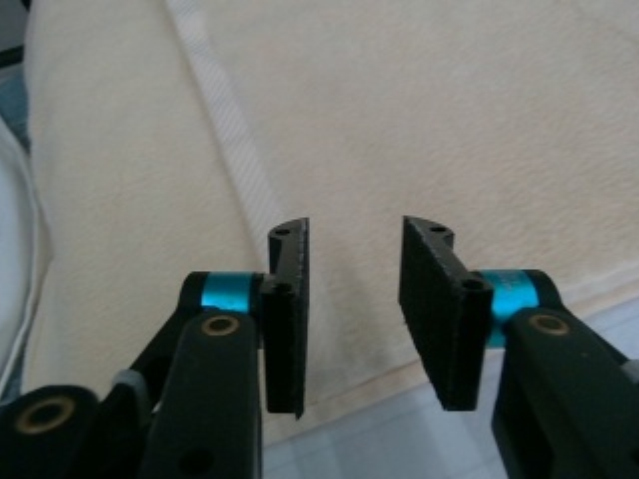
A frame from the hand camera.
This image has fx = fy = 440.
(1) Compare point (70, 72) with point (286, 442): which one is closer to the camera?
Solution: point (286, 442)
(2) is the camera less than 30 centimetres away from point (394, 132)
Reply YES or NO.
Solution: YES
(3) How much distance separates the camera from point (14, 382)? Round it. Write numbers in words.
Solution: twenty-two centimetres
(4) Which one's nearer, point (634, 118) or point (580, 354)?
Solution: point (580, 354)
